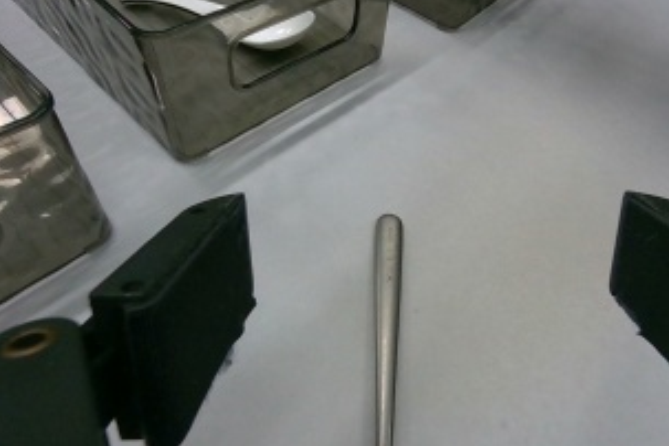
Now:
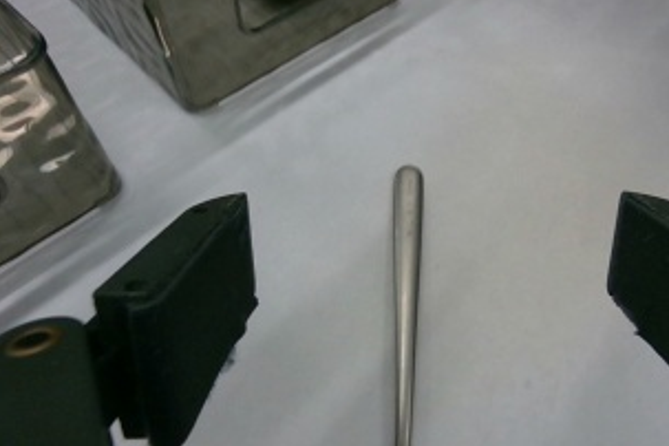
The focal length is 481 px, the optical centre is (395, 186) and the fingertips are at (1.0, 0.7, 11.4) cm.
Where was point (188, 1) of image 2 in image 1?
[185, 60]
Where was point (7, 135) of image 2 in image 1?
[7, 184]
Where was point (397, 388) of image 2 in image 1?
[377, 431]
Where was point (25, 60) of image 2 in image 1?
[32, 115]
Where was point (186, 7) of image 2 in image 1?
[183, 66]
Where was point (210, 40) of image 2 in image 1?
[203, 95]
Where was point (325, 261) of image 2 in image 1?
[308, 305]
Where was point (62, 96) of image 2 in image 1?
[63, 148]
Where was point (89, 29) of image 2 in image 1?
[86, 83]
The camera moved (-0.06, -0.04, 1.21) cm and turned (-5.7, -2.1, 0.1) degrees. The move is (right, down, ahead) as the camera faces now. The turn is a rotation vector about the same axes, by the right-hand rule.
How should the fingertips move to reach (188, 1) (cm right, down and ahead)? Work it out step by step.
In image 1: (185, 60)
Lens distortion: small
With the camera's turn undone = (185, 60) rotated by (5.7, 2.1, -0.1) degrees = (199, 10)
Parallax in x = 199 - 188 = 11 px
Pixels from centre = 199 - 395 = -196 px
Depth = (focal length * move right - pixels from centre * move ahead) / parallax = (481 * (-0.06) - (-196) * 1.21) / 11 = (-28.86 - (-237.16)) / 11 = 208.3 / 11 = 18.9 cm
Right of the camera = (x - centre x) * depth / focal length = (188 - 395) * 18.9 / 481 = -8.1 cm
Down from the camera = (y - centre y) * depth / focal length = (1 - 186) * 18.9 / 481 = -7.3 cm
From the fingertips = (right, down, depth) - fingertips = (-8.1, -7.3, 18.9) - (1.0, 0.7, 11.4) = (-9.1, -8.0, 7.5) cm
Between the fingers? no
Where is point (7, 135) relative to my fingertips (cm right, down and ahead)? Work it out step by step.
In image 1: (7, 184)
Lens distortion: small
With the camera's turn undone = (7, 184) rotated by (5.7, 2.1, -0.1) degrees = (33, 137)
Parallax in x = 33 - 7 = 26 px
Pixels from centre = 33 - 395 = -362 px
Depth = (focal length * move right - pixels from centre * move ahead) / parallax = (481 * (-0.06) - (-362) * 1.21) / 26 = (-28.86 - (-438.02)) / 26 = 409.16 / 26 = 15.7 cm
Right of the camera = (x - centre x) * depth / focal length = (7 - 395) * 15.7 / 481 = -12.7 cm
Down from the camera = (y - centre y) * depth / focal length = (135 - 186) * 15.7 / 481 = -1.7 cm
From the fingertips = (right, down, depth) - fingertips = (-12.7, -1.7, 15.7) - (1.0, 0.7, 11.4) = (-13.7, -2.4, 4.3) cm
Between the fingers? no
